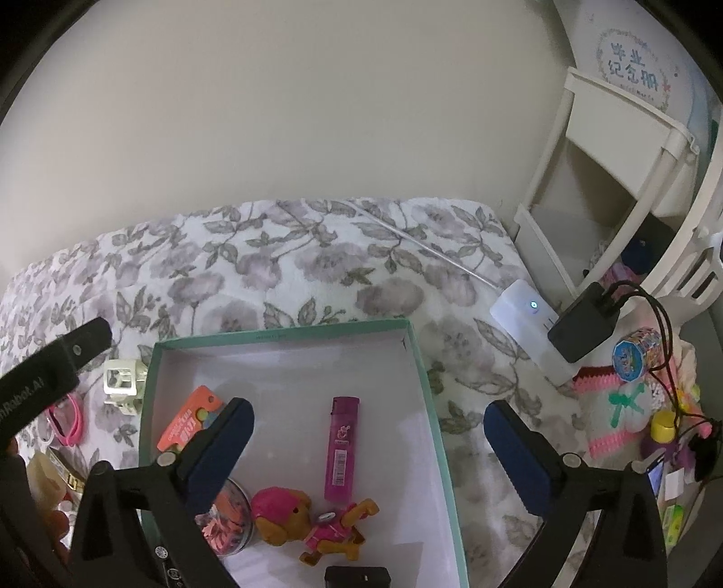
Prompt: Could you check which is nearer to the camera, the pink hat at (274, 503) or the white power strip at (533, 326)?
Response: It looks like the pink hat is nearer.

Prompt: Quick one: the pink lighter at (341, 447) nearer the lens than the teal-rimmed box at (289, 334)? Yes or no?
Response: yes

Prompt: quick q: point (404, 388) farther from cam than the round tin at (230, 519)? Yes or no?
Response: yes

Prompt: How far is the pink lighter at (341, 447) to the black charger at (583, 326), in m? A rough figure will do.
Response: Around 0.22 meters, point to point.

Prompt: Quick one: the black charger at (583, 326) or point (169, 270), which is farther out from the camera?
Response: Point (169, 270) is the more distant one.

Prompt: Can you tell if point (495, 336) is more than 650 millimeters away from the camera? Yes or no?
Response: no

